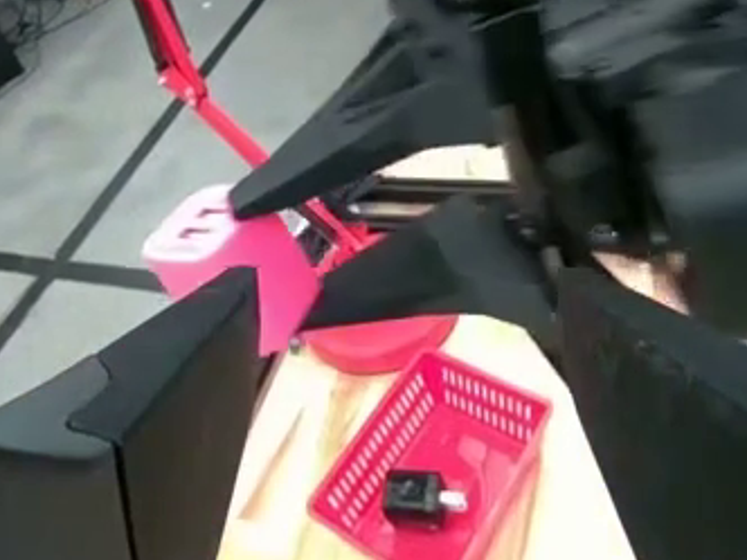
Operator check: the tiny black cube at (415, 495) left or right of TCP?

right

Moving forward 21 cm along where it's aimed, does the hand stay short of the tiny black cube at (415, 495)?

Yep.

